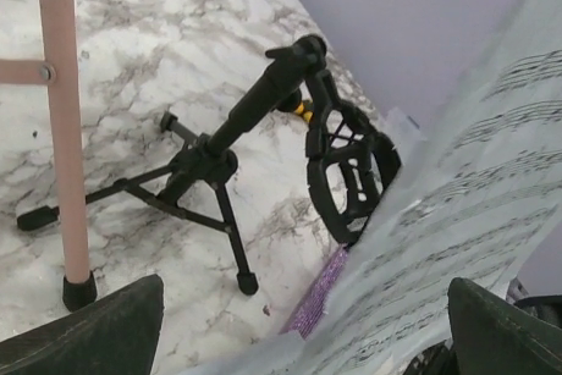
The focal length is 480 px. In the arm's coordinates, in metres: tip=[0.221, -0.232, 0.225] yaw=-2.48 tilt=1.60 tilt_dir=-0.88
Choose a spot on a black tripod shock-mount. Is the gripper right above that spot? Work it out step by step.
Black tripod shock-mount: pixel (353, 148)
Spot straight below the gripper: (304, 288)
Gap right in the image ≈ 0.049 m
Gap up in the image ≈ 0.135 m
Image right, in the arm's axes = (cos(yaw), sin(yaw)) = (cos(-2.48), sin(-2.48)) = (-0.789, -0.614)
Image up, in the arm's axes = (-sin(yaw), cos(yaw)) = (0.614, -0.789)
Move = gap right × image right + gap up × image up = 0.049 × (-0.789, -0.614) + 0.135 × (0.614, -0.789) = (0.044, -0.137) m
Goal = tip + move = (0.221, -0.232) + (0.044, -0.137) = (0.265, -0.369) m
Distance to move = √(0.044² + (-0.137)²) = 0.144 m
Lined up (within 0.02 m)? 0.144 ≥ 0.02, so no
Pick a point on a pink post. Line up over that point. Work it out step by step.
Pink post: pixel (60, 93)
Spot straight below the gripper: (304, 288)
Gap right in the image ≈ -0.092 m
Gap up in the image ≈ 0.108 m
Image right, in the arm's axes = (cos(yaw), sin(yaw)) = (cos(-2.48), sin(-2.48)) = (-0.789, -0.614)
Image up, in the arm's axes = (-sin(yaw), cos(yaw)) = (0.614, -0.789)
Move = gap right × image right + gap up × image up = -0.092 × (-0.789, -0.614) + 0.108 × (0.614, -0.789) = (0.139, -0.029) m
Goal = tip + move = (0.221, -0.232) + (0.139, -0.029) = (0.360, -0.261) m
Distance to move = √(0.139² + (-0.029)²) = 0.142 m
Lined up already (within 0.02 m)? 0.142 ≥ 0.02, so no
